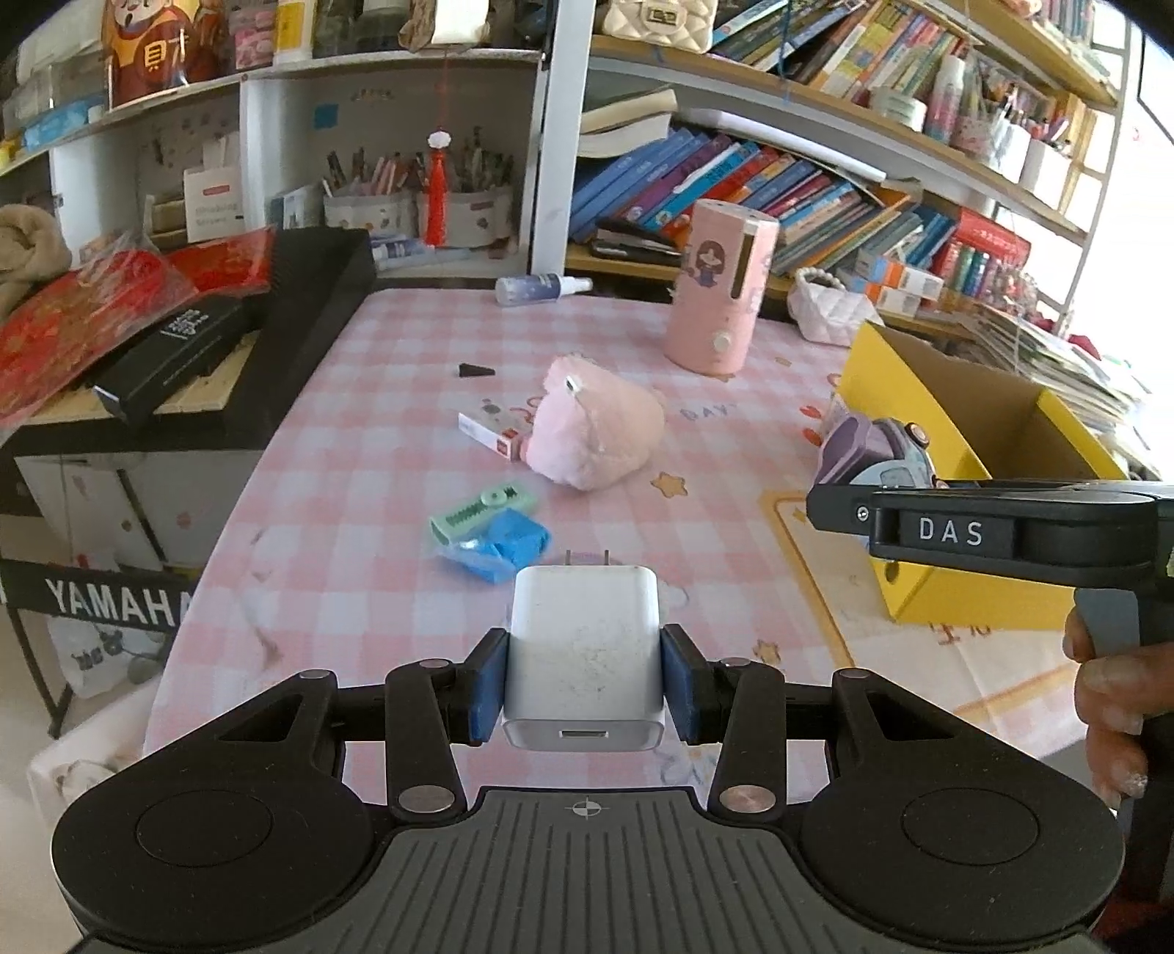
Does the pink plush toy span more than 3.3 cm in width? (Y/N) Y.
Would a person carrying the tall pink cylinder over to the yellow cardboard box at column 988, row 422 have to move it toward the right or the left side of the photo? Right.
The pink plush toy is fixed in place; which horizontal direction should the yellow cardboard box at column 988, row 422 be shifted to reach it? Left.
